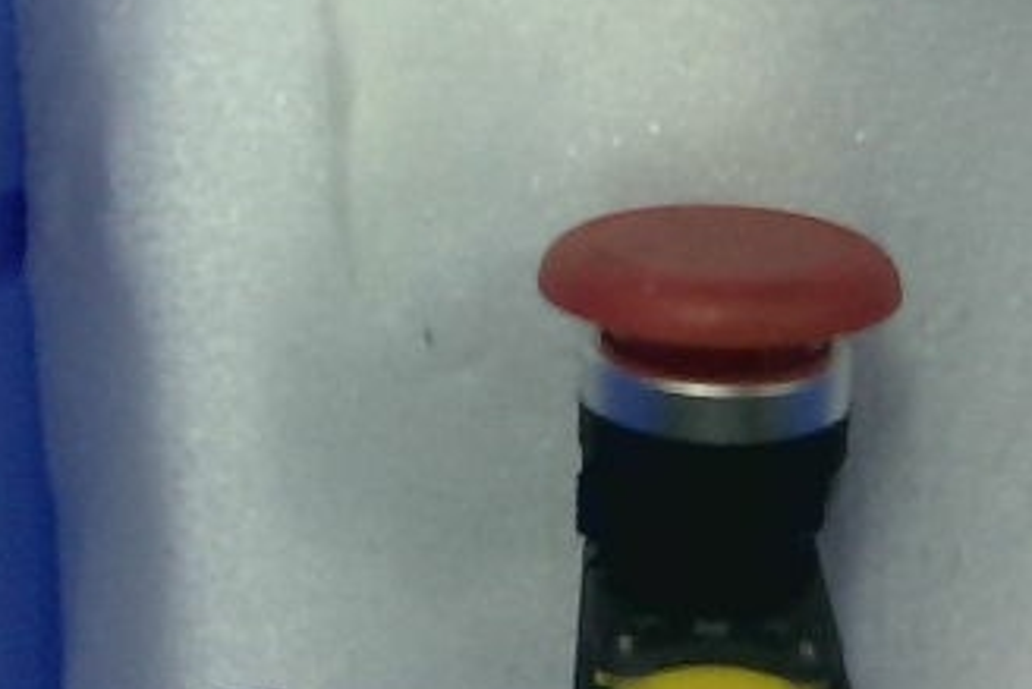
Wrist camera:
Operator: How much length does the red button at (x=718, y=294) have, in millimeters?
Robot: I'd say 36 mm.
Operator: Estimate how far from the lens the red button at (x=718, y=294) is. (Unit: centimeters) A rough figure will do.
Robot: The camera is 14 cm from the red button at (x=718, y=294).
